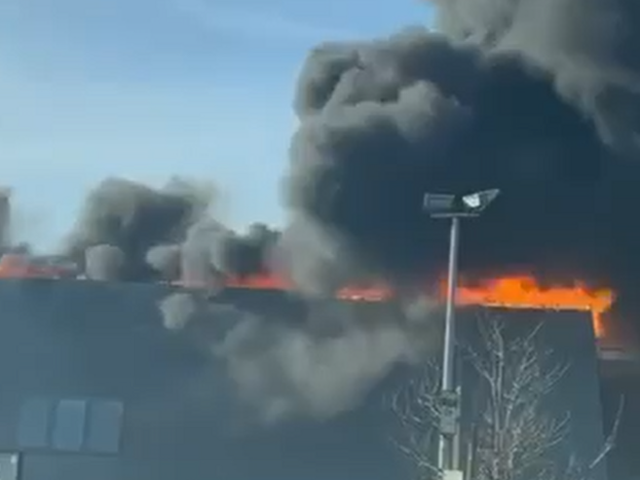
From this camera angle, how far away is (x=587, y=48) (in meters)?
31.9

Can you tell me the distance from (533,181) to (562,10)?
324 centimetres

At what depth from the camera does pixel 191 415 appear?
32581mm

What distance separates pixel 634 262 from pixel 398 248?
4422mm

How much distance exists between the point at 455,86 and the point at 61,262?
34.4ft

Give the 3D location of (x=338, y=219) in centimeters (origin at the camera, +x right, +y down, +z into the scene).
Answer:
(32, -36, 3146)

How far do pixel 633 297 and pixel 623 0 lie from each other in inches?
211

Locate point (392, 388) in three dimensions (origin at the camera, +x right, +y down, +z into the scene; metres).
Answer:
(1.25, 2.58, 31.09)

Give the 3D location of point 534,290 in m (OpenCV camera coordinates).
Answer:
(3.84, 0.91, 32.26)

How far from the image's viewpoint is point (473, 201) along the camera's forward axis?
18.0 metres

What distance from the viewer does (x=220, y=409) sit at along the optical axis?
32.6 m

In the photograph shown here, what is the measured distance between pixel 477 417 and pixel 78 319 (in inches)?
436

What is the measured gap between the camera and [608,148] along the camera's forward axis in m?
32.2

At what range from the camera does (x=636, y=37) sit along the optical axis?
32258 mm

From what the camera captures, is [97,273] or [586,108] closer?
[586,108]

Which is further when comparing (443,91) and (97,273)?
(97,273)

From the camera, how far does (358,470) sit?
3156cm

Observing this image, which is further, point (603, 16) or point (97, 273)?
point (97, 273)

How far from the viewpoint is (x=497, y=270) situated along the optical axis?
105 feet

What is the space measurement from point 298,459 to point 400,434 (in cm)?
209

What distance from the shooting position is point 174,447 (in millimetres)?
32386
